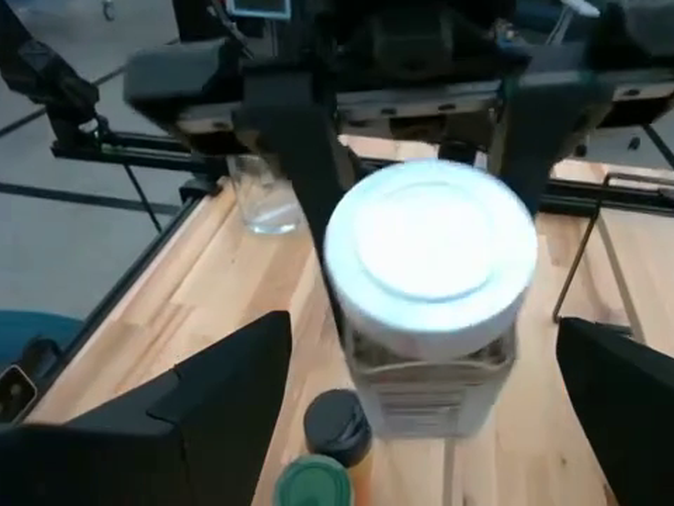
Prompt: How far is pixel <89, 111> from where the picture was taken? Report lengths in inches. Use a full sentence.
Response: From where the picture was taken, pixel <89, 111> is about 29.8in away.

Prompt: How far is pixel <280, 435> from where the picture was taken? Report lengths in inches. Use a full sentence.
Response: From where the picture was taken, pixel <280, 435> is about 15.7in away.

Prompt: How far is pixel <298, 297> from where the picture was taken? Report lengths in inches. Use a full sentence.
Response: From where the picture was taken, pixel <298, 297> is about 20.9in away.

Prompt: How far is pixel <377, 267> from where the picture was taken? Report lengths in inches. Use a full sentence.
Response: From where the picture was taken, pixel <377, 267> is about 3.7in away.

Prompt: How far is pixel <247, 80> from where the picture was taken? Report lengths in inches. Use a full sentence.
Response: From where the picture was taken, pixel <247, 80> is about 5.7in away.

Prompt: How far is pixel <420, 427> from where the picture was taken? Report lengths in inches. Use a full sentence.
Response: From where the picture was taken, pixel <420, 427> is about 5.7in away.

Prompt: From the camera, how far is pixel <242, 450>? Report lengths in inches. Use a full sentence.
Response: The estimated depth of pixel <242, 450> from the camera is 3.2in.

